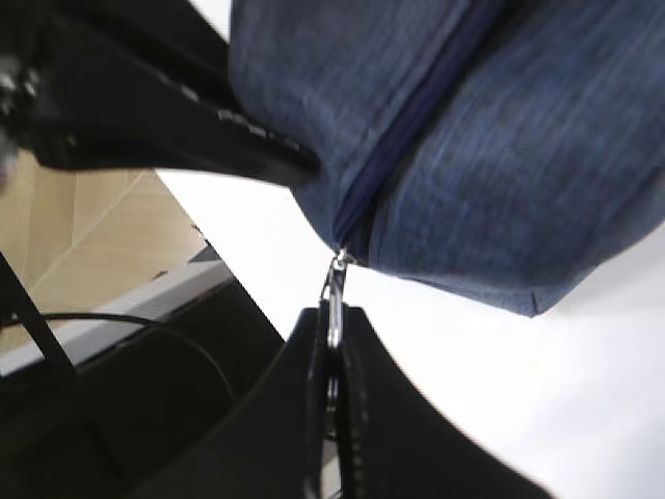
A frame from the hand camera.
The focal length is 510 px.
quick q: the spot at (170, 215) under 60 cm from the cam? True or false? False.
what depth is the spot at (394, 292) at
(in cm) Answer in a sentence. Relative to the camera, the spot at (394, 292) sits at a depth of 30.5 cm.
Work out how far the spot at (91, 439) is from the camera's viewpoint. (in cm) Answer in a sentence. The image puts the spot at (91, 439) at a depth of 51.3 cm.
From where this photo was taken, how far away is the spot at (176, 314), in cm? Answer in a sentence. The spot at (176, 314) has a depth from the camera of 64.2 cm.
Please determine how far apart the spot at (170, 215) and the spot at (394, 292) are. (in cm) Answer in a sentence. The estimated distance from the spot at (394, 292) to the spot at (170, 215) is 87.4 cm.
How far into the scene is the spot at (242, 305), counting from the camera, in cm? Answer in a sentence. From where the picture was taken, the spot at (242, 305) is about 66.2 cm away.
